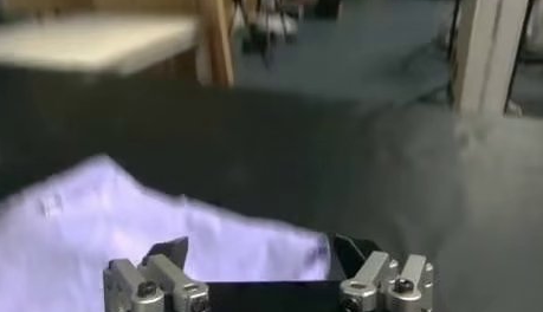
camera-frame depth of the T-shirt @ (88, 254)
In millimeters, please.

approx. 294 millimeters

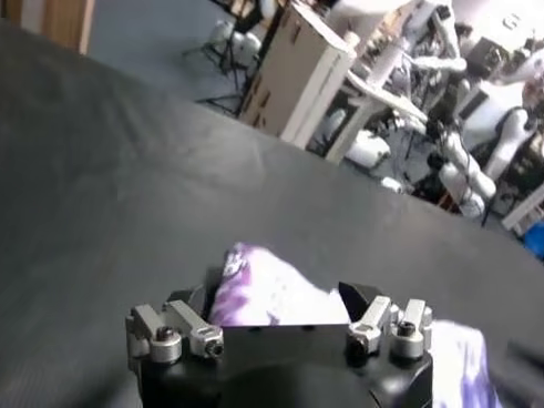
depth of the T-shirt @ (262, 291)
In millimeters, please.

approx. 271 millimeters

